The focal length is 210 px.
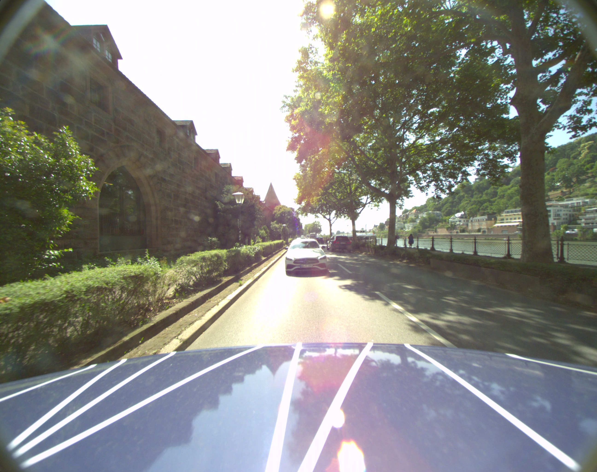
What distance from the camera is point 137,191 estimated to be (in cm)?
1120

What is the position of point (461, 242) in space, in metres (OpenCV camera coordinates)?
(12.10, 0.32, 15.67)

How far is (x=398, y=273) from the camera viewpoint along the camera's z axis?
9.10 m

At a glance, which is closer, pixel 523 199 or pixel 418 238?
pixel 523 199

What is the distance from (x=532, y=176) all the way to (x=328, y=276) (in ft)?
25.8

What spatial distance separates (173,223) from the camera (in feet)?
44.2

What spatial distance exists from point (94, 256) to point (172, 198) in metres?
6.11

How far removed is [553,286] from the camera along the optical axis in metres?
5.04

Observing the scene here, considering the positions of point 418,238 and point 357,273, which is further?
point 418,238

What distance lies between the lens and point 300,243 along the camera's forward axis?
34.9 ft

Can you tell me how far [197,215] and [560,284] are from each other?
18.7 metres

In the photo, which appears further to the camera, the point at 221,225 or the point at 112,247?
the point at 221,225

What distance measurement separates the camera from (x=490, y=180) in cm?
1795

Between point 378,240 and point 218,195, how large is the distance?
23951mm

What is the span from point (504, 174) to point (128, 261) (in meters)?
25.8

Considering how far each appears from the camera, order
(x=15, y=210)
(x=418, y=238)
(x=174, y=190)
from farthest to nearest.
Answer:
(x=418, y=238), (x=174, y=190), (x=15, y=210)

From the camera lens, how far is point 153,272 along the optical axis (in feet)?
28.4

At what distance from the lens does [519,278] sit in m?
5.87

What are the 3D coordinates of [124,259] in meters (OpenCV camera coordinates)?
(-7.13, 0.86, 8.56)

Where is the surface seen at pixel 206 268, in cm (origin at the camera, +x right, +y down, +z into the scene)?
(-255, 83, 576)

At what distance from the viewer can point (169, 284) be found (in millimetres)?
4102

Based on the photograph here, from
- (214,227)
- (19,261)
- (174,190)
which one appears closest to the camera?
(19,261)

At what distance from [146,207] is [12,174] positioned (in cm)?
767
